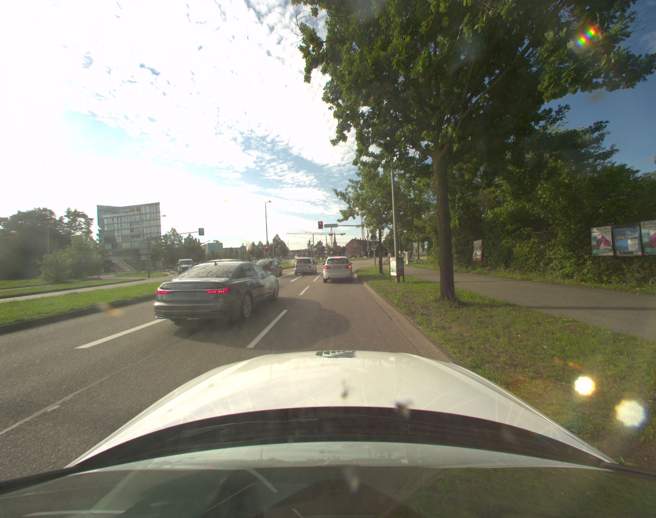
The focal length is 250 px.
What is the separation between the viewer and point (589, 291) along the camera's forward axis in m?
6.64

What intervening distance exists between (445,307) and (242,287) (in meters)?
4.88

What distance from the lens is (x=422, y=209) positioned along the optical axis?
13.6 m

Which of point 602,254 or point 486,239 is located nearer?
point 602,254

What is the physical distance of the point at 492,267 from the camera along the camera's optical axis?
41.6 feet

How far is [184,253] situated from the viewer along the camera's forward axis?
78713mm

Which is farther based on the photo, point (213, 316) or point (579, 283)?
point (579, 283)

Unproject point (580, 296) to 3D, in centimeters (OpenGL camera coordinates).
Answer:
(632, -98, -624)

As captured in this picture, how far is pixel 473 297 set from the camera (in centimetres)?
710

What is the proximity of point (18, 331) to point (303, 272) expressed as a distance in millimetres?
16634

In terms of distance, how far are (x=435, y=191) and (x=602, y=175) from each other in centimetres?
562

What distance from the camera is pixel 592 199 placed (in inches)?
302

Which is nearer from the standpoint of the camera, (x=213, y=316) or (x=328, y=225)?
(x=213, y=316)

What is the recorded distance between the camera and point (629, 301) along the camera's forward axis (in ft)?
17.8

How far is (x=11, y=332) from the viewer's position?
552 centimetres

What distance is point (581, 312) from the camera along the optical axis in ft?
16.4

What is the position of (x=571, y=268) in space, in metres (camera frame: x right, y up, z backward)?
(7.89, -0.35, -8.09)

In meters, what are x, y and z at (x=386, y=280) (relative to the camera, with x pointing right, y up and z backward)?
(2.88, -1.20, -13.16)

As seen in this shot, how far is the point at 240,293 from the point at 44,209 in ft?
266

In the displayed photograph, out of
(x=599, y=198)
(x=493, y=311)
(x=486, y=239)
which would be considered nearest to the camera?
(x=493, y=311)

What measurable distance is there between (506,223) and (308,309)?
10555mm

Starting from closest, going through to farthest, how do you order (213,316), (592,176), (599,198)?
(213,316), (599,198), (592,176)

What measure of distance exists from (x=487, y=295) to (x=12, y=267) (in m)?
78.6
